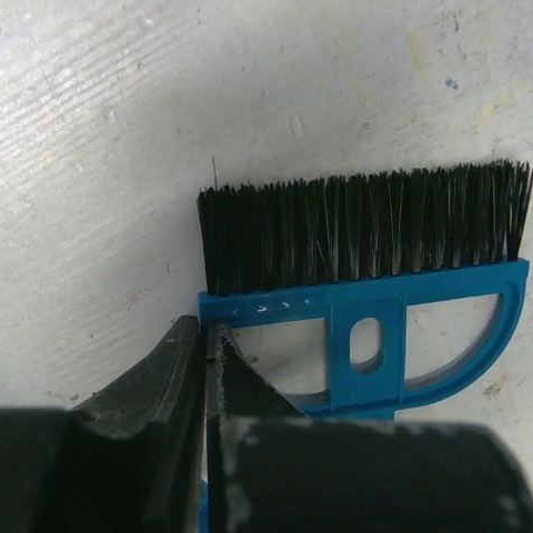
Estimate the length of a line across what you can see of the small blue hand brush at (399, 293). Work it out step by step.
True size: about 11.0 cm
Edge pixels: (198, 311), (524, 282)
Size in pixels = sqrt((524 - 198)^2 + (311 - 282)^2) = 327 px
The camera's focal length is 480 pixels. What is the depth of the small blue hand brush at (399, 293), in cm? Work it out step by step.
Depth = focal length * true size / size in pixels = 480 * 11.0 / 327 = 16.1 cm
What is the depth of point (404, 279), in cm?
15.3
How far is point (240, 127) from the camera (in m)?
0.14
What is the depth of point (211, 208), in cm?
14.2
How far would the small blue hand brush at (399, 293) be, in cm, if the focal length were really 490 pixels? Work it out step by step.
Depth = focal length * true size / size in pixels = 490 * 11.0 / 327 = 16.5 cm
